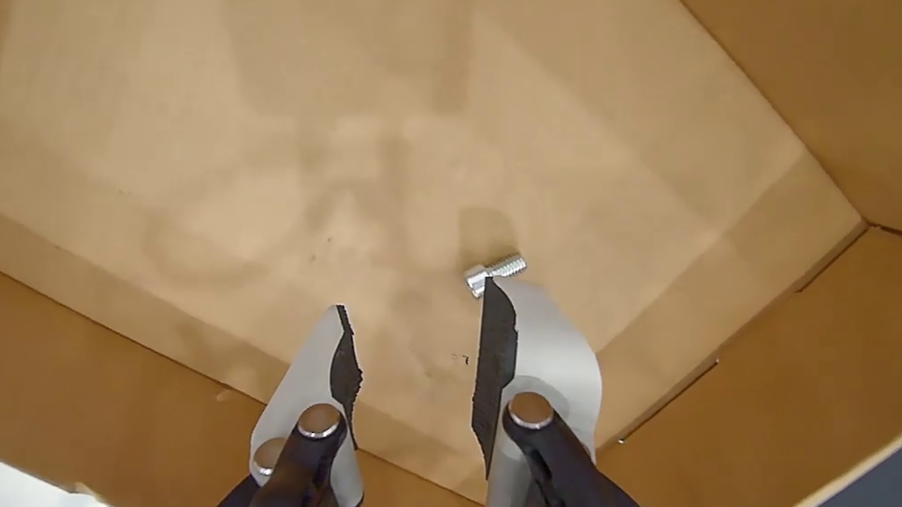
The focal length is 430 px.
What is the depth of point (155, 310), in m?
0.163
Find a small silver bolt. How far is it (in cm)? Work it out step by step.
Position in the image: (514, 264)
Edges: (468, 287), (519, 255)
Apparent size = √((519 - 468)² + (287 - 255)²) = 60 px
Real size ≈ 2.1 cm
Distance from the camera = focal length × real size / apparent size = 430 × 2.1 / 60 = 15.1 cm
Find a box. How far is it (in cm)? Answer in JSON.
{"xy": [751, 105], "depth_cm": 12.9}
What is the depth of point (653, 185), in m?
0.142
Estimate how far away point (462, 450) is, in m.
0.199
